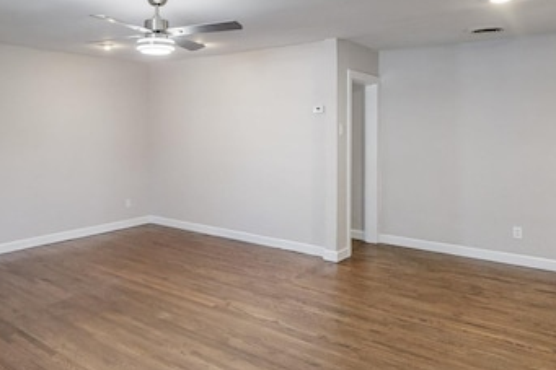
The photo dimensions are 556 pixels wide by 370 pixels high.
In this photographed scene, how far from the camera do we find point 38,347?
3.26m

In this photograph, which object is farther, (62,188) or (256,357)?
(62,188)

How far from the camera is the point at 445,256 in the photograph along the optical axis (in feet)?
18.9

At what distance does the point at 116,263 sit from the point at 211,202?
1756 mm

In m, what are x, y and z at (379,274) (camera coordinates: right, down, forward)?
(1.02, 0.89, 5.05)

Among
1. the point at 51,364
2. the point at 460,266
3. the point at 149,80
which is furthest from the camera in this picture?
the point at 149,80

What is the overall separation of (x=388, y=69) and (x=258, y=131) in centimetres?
187

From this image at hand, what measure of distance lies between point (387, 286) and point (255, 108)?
8.96ft

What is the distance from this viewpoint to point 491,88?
5.39 meters

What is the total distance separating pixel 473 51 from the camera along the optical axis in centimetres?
544

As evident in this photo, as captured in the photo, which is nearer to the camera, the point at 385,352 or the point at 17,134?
the point at 385,352

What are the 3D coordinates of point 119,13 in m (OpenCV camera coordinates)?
(-1.40, -1.51, 3.86)

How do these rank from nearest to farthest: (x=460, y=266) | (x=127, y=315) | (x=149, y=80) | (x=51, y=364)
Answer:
(x=51, y=364) < (x=127, y=315) < (x=460, y=266) < (x=149, y=80)

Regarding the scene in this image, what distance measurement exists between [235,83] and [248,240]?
2.11m

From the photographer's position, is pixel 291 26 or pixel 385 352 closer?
pixel 385 352

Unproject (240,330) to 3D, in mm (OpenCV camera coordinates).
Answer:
(-297, 1069, 3653)

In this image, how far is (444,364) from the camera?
3231 millimetres

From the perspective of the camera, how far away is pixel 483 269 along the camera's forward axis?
17.3 feet

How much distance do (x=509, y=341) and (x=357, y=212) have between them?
3.09 m

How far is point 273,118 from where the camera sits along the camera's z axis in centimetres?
590

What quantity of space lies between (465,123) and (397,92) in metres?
0.91

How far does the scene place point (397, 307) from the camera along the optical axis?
4.18 m

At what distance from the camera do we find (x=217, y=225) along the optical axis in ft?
21.8
